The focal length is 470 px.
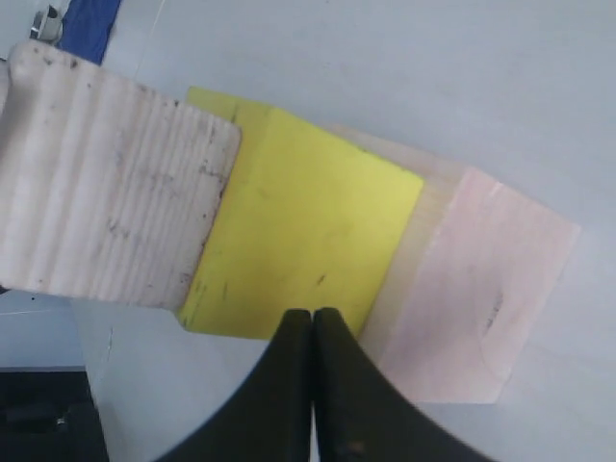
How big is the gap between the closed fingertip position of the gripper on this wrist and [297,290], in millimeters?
17

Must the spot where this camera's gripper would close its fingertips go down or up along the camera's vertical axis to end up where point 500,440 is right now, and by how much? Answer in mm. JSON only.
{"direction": "down", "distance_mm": 58}

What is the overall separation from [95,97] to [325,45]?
0.284m

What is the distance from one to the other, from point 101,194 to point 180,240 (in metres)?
0.021

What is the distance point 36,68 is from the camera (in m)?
0.088

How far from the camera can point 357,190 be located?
12.8 cm

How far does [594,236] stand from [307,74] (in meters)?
0.240

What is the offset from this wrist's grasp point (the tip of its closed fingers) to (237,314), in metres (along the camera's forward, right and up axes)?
(0.003, -0.019, 0.007)

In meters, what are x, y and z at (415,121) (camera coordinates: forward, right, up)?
(0.269, 0.062, 0.051)

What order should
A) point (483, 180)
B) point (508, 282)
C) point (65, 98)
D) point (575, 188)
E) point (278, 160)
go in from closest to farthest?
1. point (65, 98)
2. point (278, 160)
3. point (483, 180)
4. point (508, 282)
5. point (575, 188)

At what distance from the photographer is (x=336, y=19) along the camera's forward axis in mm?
352

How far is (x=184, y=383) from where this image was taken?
392mm

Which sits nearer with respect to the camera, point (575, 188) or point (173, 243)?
point (173, 243)

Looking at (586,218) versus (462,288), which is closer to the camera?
(462,288)

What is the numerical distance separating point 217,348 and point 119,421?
7.10 inches

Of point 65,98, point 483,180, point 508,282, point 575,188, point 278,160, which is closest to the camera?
point 65,98

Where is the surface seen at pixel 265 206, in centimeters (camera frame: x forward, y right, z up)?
(11.6, -1.0, 0.2)

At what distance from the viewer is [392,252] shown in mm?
144

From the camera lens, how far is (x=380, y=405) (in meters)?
0.075

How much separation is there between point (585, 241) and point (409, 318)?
0.090m

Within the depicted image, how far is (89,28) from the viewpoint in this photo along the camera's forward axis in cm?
113.2

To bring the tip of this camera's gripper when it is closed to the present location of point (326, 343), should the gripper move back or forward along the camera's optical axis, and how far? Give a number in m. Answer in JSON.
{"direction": "back", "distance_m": 0.024}

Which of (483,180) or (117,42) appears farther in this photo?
(117,42)

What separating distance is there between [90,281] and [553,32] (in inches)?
8.60

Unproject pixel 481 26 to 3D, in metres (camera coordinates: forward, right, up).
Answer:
(0.249, 0.092, 0.097)

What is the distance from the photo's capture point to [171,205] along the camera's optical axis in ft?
0.363

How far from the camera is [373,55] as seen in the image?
0.309m
